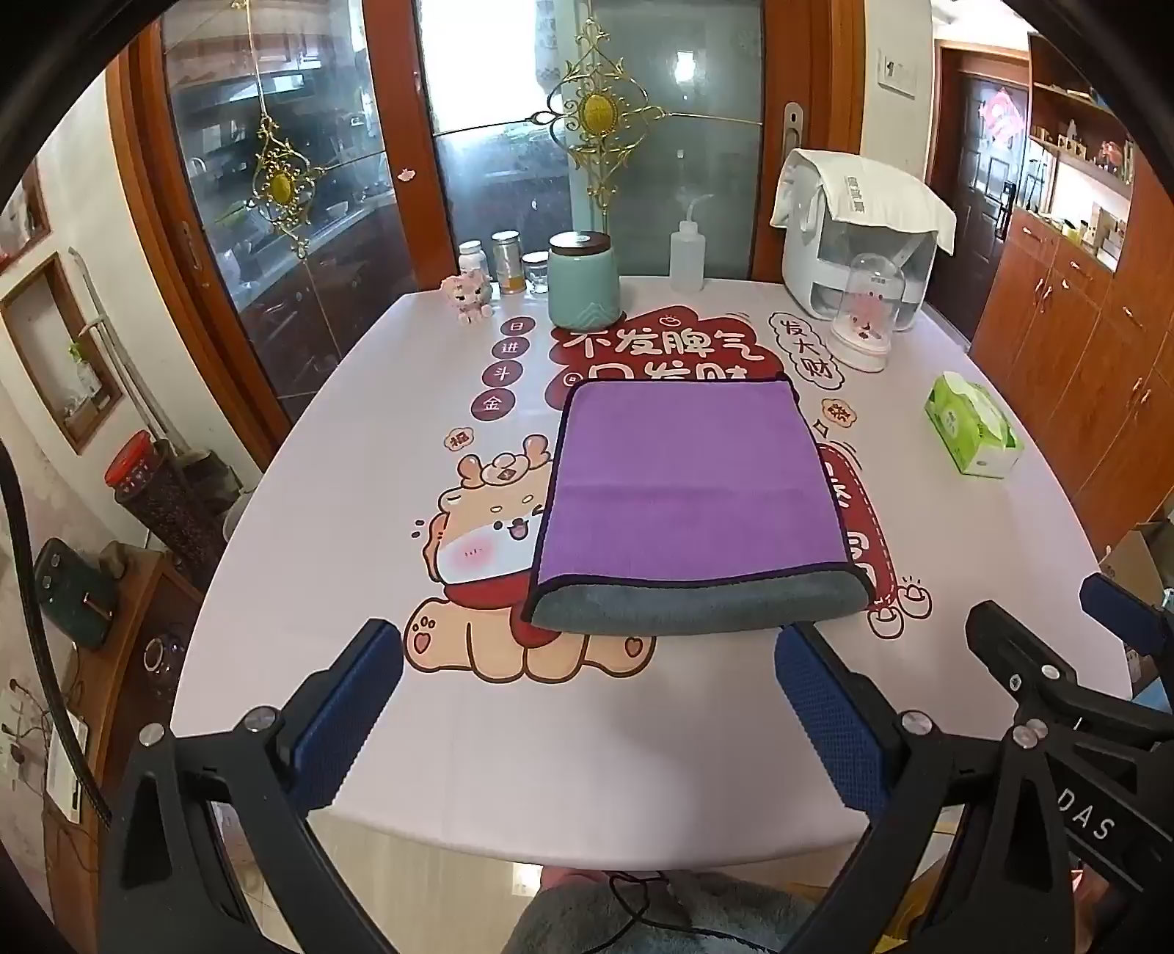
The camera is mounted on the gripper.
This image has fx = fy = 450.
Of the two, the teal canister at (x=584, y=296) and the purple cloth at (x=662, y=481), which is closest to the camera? purple cloth
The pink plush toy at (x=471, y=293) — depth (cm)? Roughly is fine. 67
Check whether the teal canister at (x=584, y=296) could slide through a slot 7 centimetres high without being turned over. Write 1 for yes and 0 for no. 0
